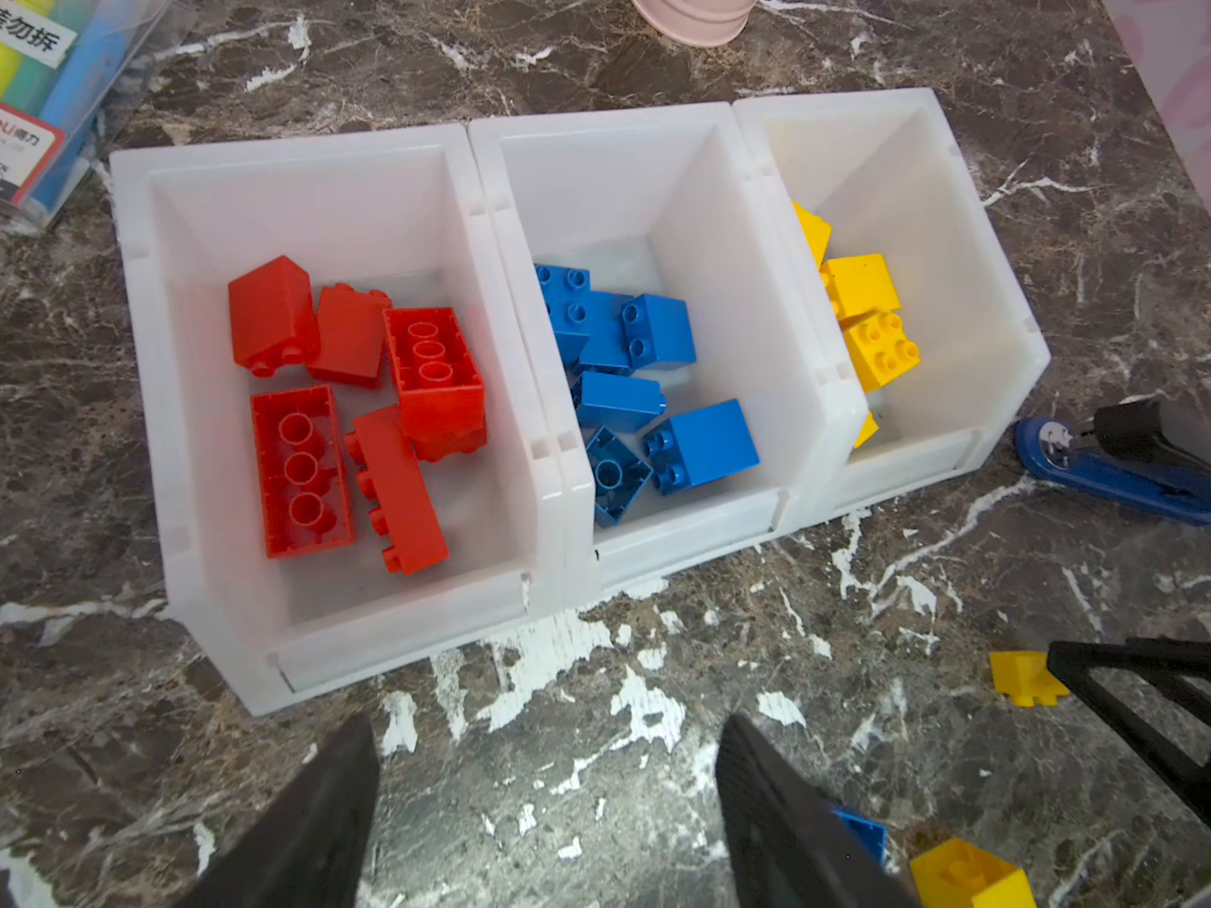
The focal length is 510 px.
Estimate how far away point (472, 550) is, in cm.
23.8
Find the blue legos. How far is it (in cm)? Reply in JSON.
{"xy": [619, 399], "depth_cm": 23.4}
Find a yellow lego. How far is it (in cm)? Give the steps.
Position in the image: (866, 323)
Edge pixels: (871, 314), (895, 380)
Span in pixels = sqrt((895 - 871)^2 + (380 - 314)^2) = 70 px
True span: about 3.6 cm
Distance from the camera = focal length * true span / span in pixels = 510 * 3.6 / 70 = 26.2 cm
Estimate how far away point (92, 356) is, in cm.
22.6
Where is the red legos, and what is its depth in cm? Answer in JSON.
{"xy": [398, 482], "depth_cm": 20.8}
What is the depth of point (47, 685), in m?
0.198
